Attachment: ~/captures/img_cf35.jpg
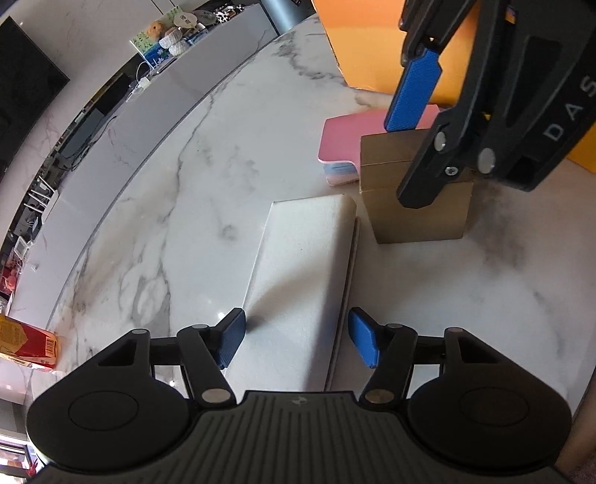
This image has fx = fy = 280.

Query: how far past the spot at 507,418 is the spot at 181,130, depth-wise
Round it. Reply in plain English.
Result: The spot at 181,130 sits deeper in the scene than the spot at 507,418, by 34 cm.
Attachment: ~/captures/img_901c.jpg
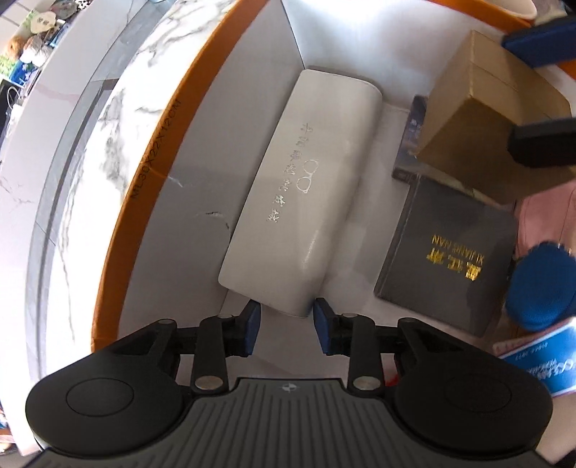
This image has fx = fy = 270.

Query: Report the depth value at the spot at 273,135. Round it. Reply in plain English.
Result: The photo places the spot at 273,135 at a depth of 14 cm.
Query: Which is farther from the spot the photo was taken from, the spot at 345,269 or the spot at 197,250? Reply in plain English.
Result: Between the spot at 197,250 and the spot at 345,269, the one that lies farther from the camera is the spot at 345,269.
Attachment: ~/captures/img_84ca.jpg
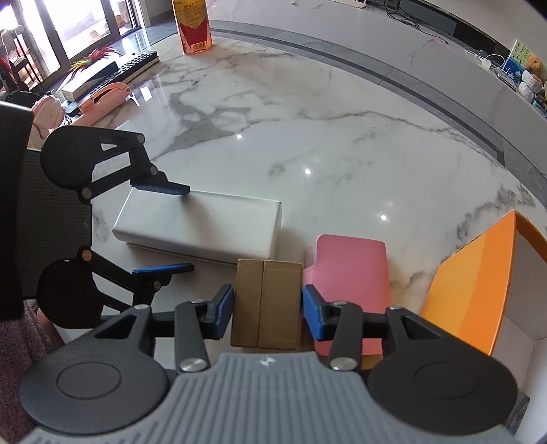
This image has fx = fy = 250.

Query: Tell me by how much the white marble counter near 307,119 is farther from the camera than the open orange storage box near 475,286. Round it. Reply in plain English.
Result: Along the optical axis, the white marble counter near 307,119 lies beyond the open orange storage box near 475,286 by 19 cm.
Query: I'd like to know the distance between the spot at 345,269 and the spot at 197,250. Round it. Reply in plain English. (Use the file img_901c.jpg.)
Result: Measured in 3D, the distance from the spot at 345,269 to the spot at 197,250 is 8 cm.
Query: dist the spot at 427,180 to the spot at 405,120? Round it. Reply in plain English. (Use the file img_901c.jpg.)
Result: The spot at 405,120 lies at a distance from the spot at 427,180 of about 5 cm.
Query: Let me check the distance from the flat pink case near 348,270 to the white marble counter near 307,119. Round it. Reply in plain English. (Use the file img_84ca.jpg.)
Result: As the crow flies, the flat pink case near 348,270 to the white marble counter near 307,119 is 21 cm.
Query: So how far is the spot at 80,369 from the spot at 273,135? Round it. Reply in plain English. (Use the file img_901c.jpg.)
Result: Taking depth into account, the spot at 80,369 and the spot at 273,135 are 14 cm apart.
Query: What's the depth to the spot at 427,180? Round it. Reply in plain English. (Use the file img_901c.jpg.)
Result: The spot at 427,180 is at a depth of 13 cm.
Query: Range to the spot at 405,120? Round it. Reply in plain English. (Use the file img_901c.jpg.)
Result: Relative to the camera, the spot at 405,120 sits at a depth of 15 cm.
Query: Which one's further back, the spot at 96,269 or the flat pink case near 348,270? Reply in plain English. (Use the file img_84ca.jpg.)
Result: Of the spot at 96,269 and the flat pink case near 348,270, the one farther from the camera is the flat pink case near 348,270.
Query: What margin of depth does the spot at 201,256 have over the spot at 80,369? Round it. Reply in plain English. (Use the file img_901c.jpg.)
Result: The spot at 201,256 is more remote from the camera than the spot at 80,369 by 8 cm.
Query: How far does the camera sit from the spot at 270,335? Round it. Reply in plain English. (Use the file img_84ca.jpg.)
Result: The camera is separated from the spot at 270,335 by 14 cm.
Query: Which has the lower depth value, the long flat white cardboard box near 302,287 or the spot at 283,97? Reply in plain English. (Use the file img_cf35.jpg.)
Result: From the camera's viewpoint, the closer of the long flat white cardboard box near 302,287 and the spot at 283,97 is the long flat white cardboard box near 302,287.
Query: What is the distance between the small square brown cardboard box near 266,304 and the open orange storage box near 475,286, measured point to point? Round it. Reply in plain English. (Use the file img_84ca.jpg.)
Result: Between the small square brown cardboard box near 266,304 and the open orange storage box near 475,286, the distance is 14 cm.
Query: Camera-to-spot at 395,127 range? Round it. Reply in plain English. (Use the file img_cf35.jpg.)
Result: In camera coordinates, the spot at 395,127 has a depth of 14 cm.
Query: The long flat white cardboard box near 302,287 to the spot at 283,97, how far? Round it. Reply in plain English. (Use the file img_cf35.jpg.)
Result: The real-world distance between the long flat white cardboard box near 302,287 and the spot at 283,97 is approximately 26 cm.
